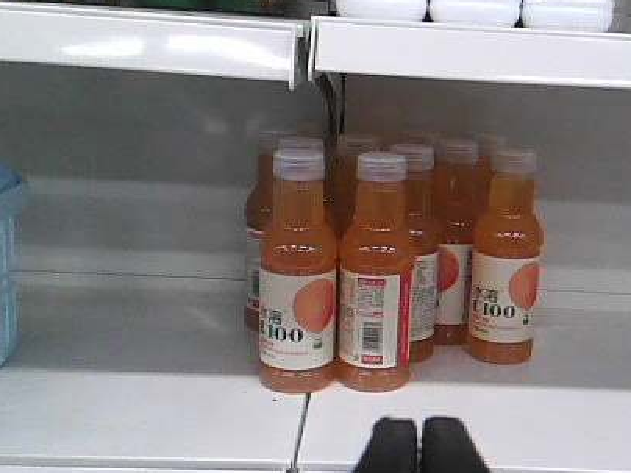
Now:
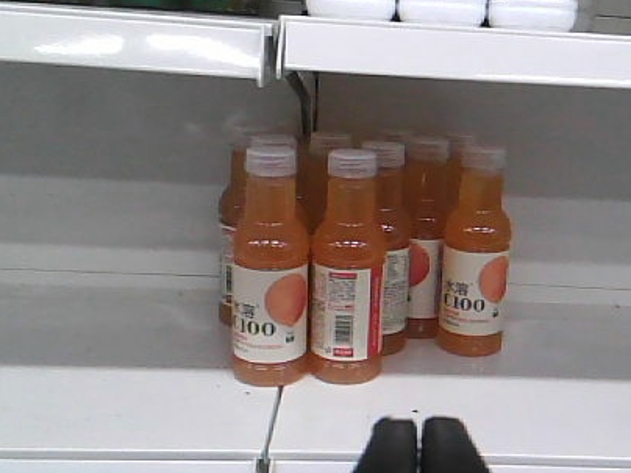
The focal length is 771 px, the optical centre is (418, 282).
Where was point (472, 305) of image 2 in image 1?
[502, 311]
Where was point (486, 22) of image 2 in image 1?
[520, 22]
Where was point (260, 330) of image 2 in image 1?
[287, 336]
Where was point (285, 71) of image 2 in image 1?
[315, 72]
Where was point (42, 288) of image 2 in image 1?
[69, 291]
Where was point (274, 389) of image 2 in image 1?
[301, 396]
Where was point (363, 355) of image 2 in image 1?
[391, 362]
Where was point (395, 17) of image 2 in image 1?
[427, 18]
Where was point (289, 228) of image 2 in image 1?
[317, 233]
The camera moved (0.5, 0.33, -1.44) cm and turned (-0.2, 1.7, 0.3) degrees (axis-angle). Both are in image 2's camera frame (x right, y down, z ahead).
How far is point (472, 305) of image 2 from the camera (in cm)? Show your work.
Match in image 1: (502, 311)
Lens distortion: small
Corrected for the turn = (502, 311) rotated by (0.2, -1.7, -0.3) degrees = (479, 308)
Disparity in x = 479 − 472 = 7 px, too small to triangulate
Depth by eye ≈ 72.6 cm
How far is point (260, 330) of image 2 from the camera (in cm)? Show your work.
Match in image 1: (287, 336)
Lens distortion: small
Corrected for the turn = (287, 336) rotated by (0.2, -1.7, -0.3) degrees = (264, 334)
Disparity in x = 264 − 260 = 4 px, too small to triangulate
Depth by eye ≈ 64.2 cm
